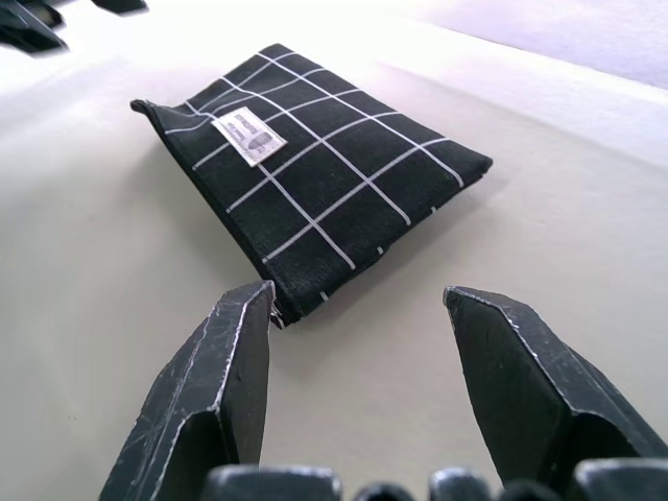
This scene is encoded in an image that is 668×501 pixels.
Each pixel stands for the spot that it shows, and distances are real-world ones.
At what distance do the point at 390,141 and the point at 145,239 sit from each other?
153 millimetres

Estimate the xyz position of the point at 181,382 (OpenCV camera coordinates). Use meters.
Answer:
(-0.022, 0.020, 0.060)

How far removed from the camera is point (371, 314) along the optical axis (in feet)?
0.595

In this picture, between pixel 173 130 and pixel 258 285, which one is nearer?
pixel 258 285

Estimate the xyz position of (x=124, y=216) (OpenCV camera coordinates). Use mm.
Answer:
(-130, -21, 260)

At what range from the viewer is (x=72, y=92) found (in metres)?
0.376

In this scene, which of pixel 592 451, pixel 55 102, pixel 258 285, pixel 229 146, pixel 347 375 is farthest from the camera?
pixel 55 102

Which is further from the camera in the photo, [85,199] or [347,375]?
[85,199]

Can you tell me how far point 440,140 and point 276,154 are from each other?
0.288 feet

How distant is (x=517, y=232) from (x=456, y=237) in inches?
1.05

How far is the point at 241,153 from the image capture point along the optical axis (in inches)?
9.14

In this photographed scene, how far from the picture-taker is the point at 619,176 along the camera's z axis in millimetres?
193

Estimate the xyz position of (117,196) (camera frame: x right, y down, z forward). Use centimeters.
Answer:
(-14.1, -3.5, 27.3)

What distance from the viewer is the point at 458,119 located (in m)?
0.237

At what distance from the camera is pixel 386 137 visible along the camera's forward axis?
0.218m

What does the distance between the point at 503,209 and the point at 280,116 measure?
13.7cm

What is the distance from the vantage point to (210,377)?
0.060 metres

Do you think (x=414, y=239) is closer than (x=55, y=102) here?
Yes

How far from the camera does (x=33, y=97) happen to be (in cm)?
38.7

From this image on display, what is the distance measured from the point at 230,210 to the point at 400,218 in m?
0.086

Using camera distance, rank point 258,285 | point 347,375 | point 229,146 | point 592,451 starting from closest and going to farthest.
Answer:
point 592,451 < point 258,285 < point 347,375 < point 229,146

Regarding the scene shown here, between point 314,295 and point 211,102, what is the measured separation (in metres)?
0.179

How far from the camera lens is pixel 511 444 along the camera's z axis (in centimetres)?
6.9
